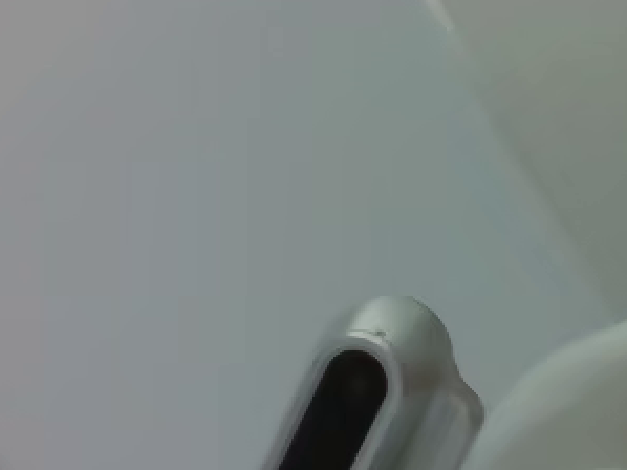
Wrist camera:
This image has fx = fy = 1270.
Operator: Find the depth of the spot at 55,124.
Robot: 804 millimetres.
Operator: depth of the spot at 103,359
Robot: 796 millimetres.
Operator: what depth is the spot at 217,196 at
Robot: 779 millimetres.
